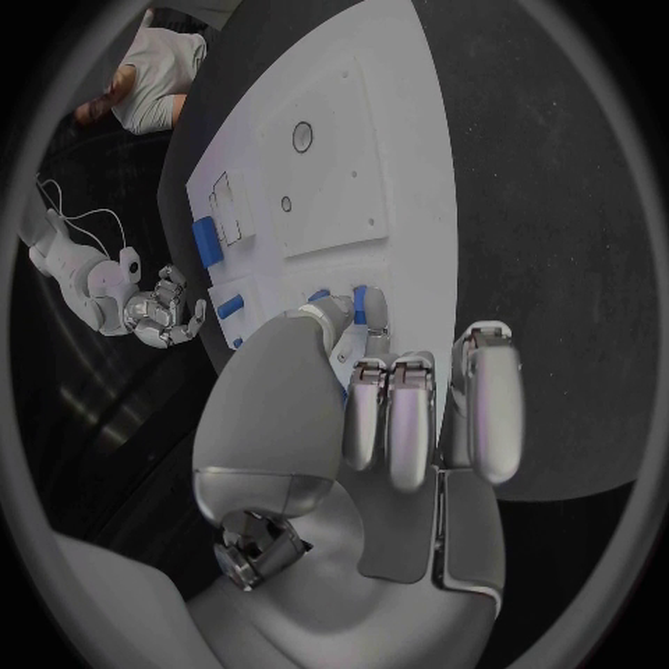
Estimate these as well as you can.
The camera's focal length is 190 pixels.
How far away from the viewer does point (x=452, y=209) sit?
It's 10.0 centimetres away.
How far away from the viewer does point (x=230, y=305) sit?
It's 22.7 centimetres away.
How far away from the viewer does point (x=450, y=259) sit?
It's 11.4 centimetres away.
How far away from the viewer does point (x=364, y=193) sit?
It's 11.9 centimetres away.
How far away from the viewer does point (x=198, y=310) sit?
It's 25.2 centimetres away.
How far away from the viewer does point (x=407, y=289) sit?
It's 13.9 centimetres away.
